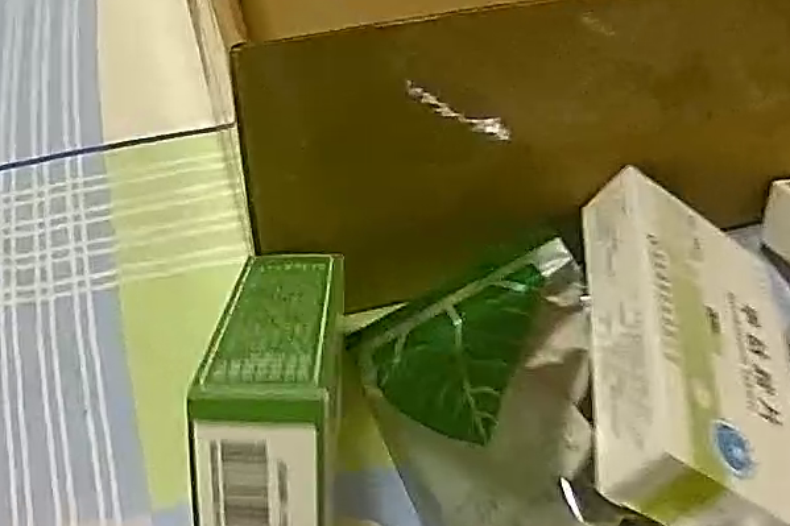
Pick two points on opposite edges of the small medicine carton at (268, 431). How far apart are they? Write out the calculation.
True size ≈ 3.0 cm
Endpoints: (187, 427), (336, 436)
Size in pixels = √((336 - 187)² + (436 - 427)²) = 149 px
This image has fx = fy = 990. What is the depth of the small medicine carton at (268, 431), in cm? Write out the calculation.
Distance from the camera = focal length · true size / size in pixels = 990 · 3.0 / 149 = 19.9 cm
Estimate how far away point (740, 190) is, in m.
0.322
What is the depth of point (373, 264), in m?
0.308
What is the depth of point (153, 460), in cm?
29.6
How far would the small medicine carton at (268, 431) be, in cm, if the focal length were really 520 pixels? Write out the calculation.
Distance from the camera = focal length · true size / size in pixels = 520 · 3.0 / 149 = 10.5 cm
